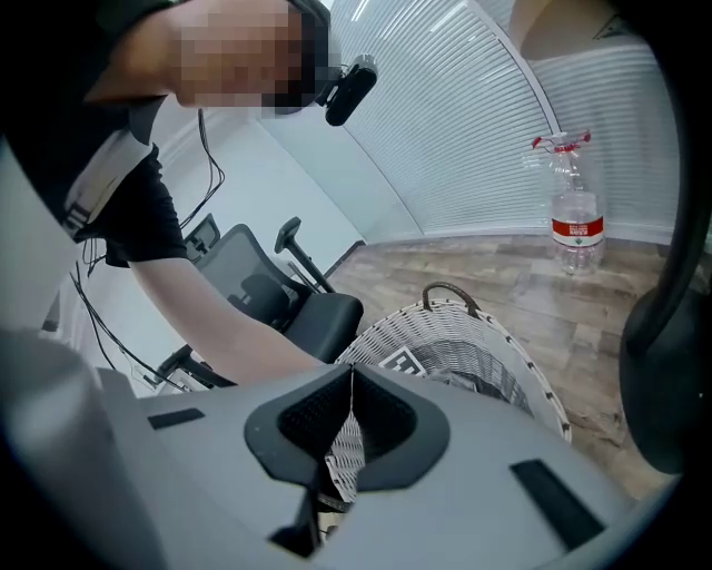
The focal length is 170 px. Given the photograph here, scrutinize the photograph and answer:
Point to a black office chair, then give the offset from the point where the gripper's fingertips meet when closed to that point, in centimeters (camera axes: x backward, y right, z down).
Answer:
[278,295], offset (-67.9, -38.1, 1.2)

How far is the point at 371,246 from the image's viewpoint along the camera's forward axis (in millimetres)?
2255

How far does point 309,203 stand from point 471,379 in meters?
2.490

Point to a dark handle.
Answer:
(452, 295)

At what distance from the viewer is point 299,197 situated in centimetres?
213.3

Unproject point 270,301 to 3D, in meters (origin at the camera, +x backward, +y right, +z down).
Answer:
(-0.774, -0.426, 0.092)

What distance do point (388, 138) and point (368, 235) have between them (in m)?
1.358

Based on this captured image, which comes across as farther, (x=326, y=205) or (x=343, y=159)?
(x=326, y=205)

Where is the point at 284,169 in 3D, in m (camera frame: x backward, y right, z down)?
(-1.978, -1.016, -1.570)

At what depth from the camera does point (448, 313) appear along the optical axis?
0.328 meters

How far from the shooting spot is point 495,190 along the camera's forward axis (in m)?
0.688

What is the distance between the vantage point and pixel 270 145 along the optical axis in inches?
72.04

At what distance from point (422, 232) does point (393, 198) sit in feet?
1.272

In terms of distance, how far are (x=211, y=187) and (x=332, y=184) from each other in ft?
5.619

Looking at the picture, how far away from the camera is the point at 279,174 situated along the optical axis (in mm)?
1974

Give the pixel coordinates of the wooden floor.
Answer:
(523, 291)

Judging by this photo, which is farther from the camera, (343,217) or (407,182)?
(343,217)

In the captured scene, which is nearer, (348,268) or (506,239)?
(506,239)

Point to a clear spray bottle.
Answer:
(577, 222)

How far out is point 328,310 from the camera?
53.3 centimetres

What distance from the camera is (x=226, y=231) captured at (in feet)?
6.202
